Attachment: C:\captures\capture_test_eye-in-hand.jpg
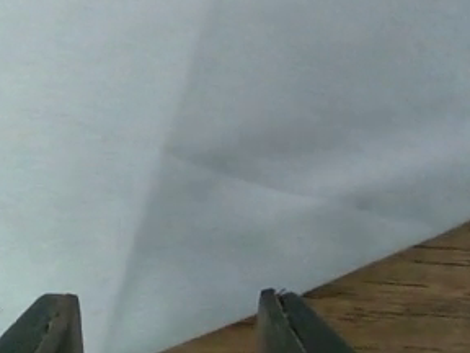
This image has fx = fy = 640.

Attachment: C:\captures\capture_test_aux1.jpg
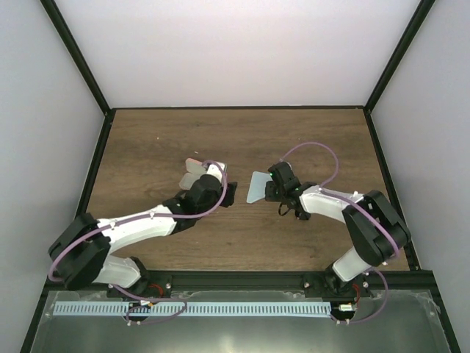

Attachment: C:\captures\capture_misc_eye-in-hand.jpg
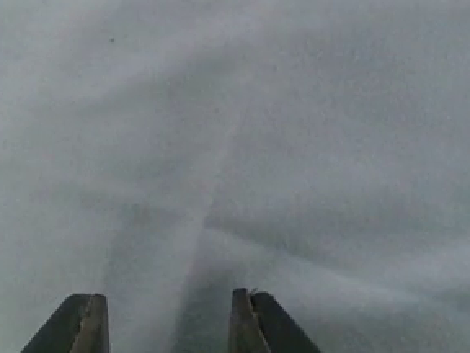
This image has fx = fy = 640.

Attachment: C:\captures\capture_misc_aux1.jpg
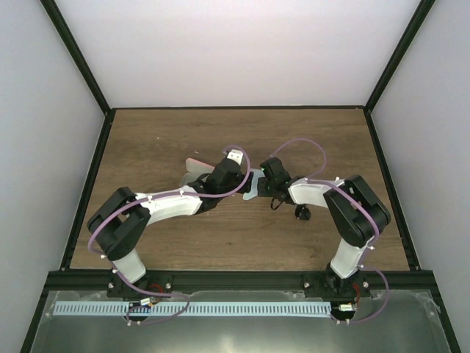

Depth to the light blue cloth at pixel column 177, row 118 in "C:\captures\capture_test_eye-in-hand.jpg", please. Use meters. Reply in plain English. Looks like 0.127 m.
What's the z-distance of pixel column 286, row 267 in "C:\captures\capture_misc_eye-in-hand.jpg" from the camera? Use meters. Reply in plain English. It's 0.103 m away.
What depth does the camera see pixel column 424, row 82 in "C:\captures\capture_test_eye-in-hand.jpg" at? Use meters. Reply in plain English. 0.125 m or so.
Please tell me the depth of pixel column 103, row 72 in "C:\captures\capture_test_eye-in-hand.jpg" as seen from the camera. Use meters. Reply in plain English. Maybe 0.129 m.
